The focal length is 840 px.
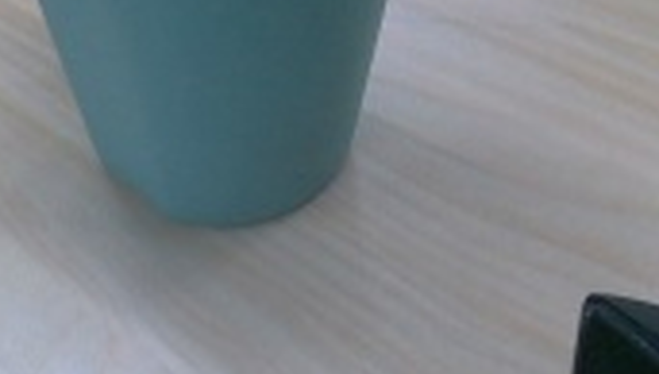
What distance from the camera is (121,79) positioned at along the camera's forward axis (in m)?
0.183

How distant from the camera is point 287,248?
215 millimetres

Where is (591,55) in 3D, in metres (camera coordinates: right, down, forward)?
(0.076, -0.038, 0.272)

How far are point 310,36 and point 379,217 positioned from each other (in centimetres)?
6.3

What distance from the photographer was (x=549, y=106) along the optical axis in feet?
0.840

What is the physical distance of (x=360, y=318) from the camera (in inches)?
7.92

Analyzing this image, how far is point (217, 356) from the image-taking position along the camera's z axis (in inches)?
7.53

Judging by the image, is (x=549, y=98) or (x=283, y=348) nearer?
(x=283, y=348)

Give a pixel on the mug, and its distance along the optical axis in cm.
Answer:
(210, 13), 16.3 cm

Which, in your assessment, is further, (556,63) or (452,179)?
(556,63)

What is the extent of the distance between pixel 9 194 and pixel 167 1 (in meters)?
0.093

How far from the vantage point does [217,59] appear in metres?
0.171

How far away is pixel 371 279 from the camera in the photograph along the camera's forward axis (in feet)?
0.688

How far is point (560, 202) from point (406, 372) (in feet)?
0.221

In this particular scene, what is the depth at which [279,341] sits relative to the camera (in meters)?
0.196

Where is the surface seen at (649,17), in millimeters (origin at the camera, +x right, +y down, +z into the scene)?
(96, -51, 286)

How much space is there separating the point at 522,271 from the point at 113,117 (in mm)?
106
